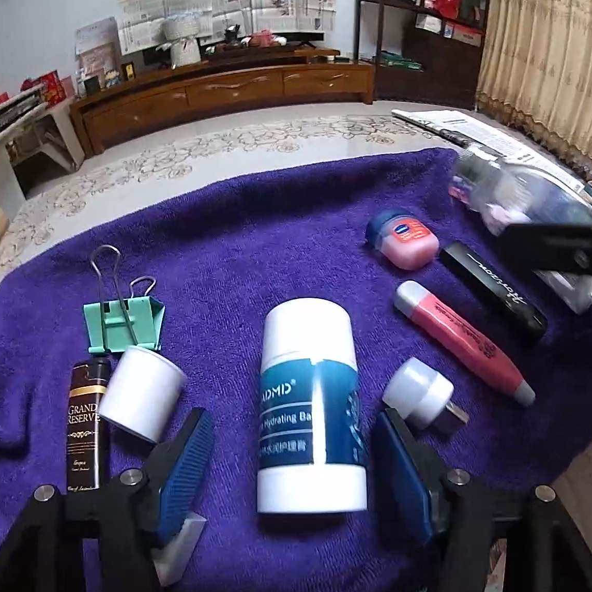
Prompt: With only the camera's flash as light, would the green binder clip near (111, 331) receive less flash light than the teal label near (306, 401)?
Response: yes

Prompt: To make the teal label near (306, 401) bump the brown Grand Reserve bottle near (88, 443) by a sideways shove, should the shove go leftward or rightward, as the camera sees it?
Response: leftward

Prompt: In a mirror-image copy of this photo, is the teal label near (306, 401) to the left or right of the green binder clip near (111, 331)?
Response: left

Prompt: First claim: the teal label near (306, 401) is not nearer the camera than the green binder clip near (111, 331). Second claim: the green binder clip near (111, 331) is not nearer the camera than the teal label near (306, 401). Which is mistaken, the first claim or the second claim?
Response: the first claim

